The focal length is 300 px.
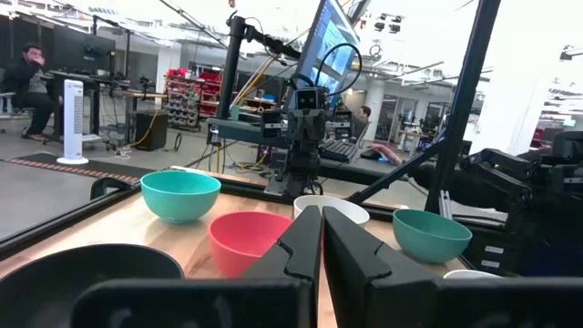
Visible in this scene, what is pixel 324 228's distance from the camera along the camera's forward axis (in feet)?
0.305

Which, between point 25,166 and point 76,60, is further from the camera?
point 76,60

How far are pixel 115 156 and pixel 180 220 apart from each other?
307.5 cm

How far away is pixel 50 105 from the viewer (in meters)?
3.146

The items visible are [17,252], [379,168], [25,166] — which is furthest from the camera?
[25,166]

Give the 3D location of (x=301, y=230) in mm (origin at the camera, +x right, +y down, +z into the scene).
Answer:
(2, 18, 82)

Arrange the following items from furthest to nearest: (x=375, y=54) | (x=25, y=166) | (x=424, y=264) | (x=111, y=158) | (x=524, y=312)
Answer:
1. (x=375, y=54)
2. (x=111, y=158)
3. (x=25, y=166)
4. (x=424, y=264)
5. (x=524, y=312)

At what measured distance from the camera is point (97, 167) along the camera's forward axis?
2684mm

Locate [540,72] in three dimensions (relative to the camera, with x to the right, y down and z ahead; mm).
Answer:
(2155, -825, 2550)

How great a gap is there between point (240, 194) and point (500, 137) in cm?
307.4

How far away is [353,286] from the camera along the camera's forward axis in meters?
0.067

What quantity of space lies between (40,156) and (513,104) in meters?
4.477

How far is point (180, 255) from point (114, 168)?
2.775 metres

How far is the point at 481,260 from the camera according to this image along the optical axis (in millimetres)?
604

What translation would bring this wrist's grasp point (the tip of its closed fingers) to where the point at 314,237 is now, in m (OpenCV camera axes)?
(-0.005, 0.000, -0.032)

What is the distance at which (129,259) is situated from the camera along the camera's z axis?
0.316m

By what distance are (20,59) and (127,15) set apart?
127.2cm

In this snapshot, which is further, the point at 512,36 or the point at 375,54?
the point at 375,54

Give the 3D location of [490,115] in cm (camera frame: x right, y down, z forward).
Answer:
(194.2, -51.0, 289.0)

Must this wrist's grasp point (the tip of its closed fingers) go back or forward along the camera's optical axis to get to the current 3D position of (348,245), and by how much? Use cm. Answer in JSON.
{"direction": "back", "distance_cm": 3.6}

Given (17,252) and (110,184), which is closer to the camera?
(17,252)

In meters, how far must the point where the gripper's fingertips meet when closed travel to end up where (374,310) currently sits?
0.055

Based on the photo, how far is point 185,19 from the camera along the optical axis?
3746mm

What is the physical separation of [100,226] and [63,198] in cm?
217.8

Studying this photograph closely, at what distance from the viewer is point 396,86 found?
3.770m

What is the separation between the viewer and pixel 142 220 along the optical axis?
45.5 cm

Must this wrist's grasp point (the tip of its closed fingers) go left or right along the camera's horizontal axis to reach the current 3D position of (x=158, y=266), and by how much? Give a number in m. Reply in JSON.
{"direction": "left", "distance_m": 0.152}
